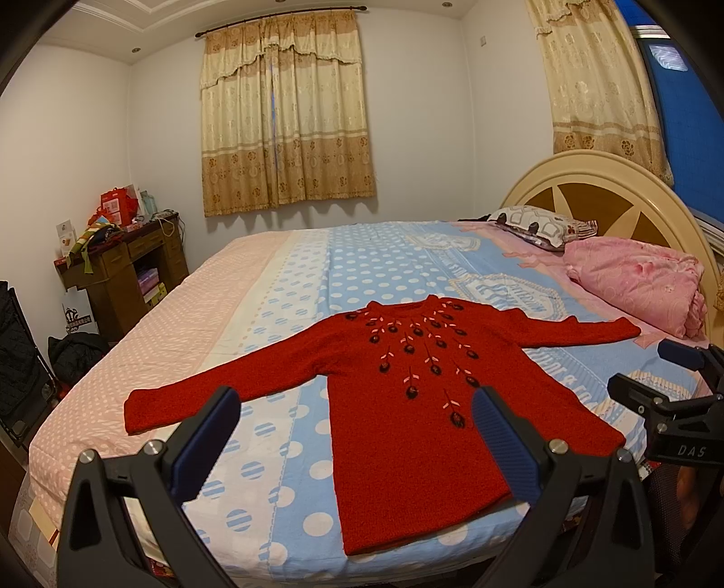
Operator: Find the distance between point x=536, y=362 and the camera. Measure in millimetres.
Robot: 417
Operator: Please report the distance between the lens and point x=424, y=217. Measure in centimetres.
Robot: 237
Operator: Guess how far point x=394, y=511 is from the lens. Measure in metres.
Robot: 0.22
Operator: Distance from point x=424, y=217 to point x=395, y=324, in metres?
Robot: 2.06
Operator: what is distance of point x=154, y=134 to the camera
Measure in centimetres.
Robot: 173
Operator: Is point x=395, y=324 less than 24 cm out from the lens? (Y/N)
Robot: N.
